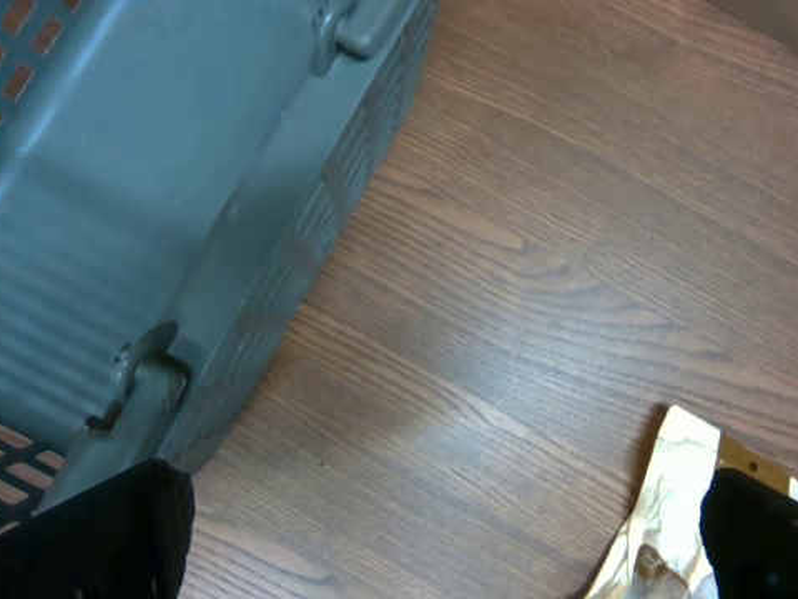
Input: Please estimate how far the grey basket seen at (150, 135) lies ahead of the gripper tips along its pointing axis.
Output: 34.2 cm
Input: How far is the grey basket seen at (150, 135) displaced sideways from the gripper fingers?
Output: Left: 21.9 cm
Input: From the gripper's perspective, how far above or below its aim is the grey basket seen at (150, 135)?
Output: Up: 0.7 cm
